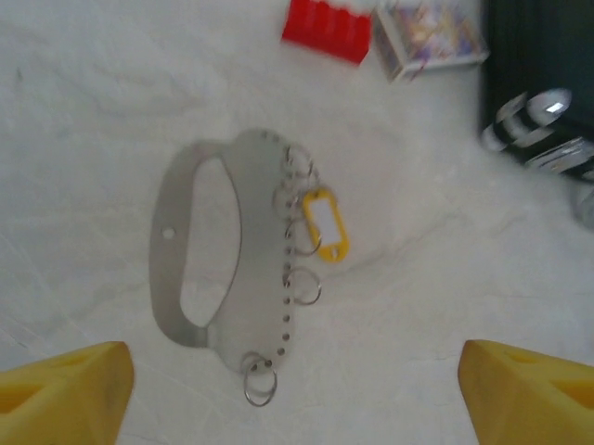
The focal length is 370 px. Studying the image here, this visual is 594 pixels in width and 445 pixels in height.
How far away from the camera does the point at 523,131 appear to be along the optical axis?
25.9cm

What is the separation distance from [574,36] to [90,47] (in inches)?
13.16

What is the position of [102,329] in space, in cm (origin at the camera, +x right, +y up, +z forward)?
(-9.8, -5.5, 18.7)

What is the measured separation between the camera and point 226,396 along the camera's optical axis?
19.4cm

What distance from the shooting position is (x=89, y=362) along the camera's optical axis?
0.078 m

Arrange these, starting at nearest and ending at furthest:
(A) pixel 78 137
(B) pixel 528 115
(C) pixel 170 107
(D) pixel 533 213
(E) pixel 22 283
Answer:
(E) pixel 22 283 → (A) pixel 78 137 → (C) pixel 170 107 → (B) pixel 528 115 → (D) pixel 533 213

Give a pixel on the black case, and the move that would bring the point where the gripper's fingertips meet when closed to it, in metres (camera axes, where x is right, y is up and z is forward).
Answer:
(548, 56), offset (0.178, 0.153, 0.159)

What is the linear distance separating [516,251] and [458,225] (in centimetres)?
5.4

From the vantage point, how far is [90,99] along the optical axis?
0.217 meters

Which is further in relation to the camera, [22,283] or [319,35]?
[319,35]

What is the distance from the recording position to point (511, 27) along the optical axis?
0.955ft

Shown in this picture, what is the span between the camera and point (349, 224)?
0.798 feet

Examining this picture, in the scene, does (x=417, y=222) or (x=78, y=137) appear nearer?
(x=78, y=137)

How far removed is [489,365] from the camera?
8.1 centimetres

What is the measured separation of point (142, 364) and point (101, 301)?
39 millimetres

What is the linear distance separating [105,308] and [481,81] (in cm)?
34.0

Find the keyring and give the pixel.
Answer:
(261, 241)

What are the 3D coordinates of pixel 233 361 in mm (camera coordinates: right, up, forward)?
(-32, -76, 200)

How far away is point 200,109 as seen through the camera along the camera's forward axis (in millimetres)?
236
